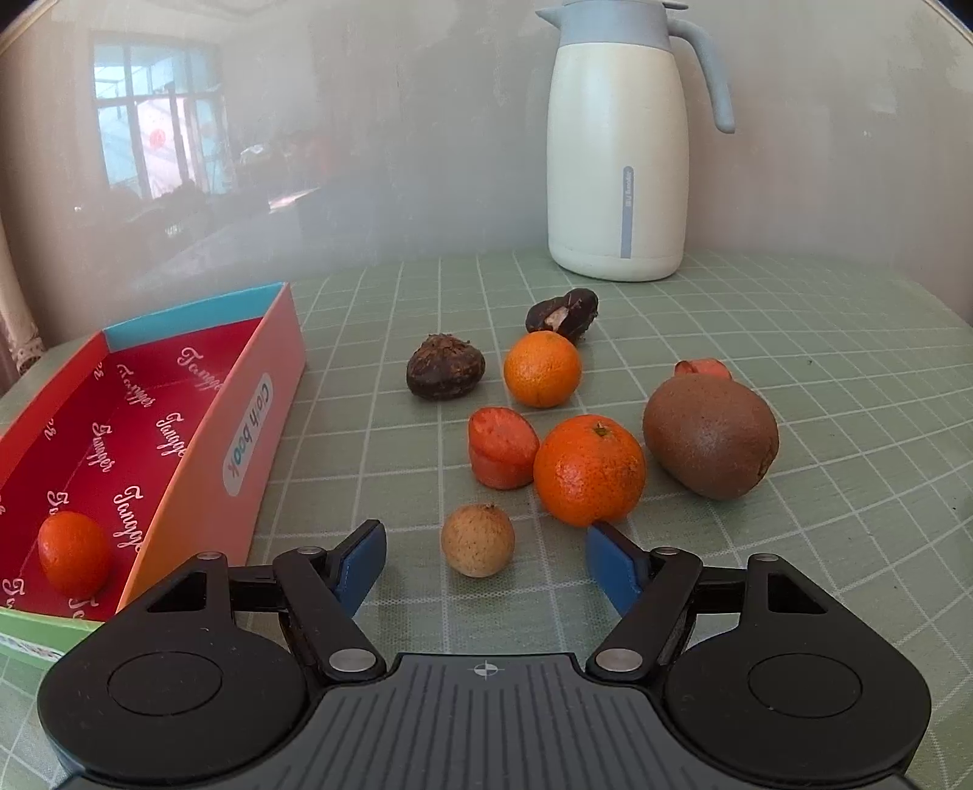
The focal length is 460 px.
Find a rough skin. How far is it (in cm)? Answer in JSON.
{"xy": [478, 540], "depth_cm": 13.8}
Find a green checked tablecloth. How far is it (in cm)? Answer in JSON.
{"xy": [820, 377], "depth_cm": 22.9}
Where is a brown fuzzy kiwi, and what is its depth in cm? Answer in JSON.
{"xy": [710, 435], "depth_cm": 15.0}
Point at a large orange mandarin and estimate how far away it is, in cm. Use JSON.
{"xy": [588, 470], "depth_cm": 14.2}
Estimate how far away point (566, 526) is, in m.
0.16
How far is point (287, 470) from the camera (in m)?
0.20
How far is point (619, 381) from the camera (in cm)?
23.8
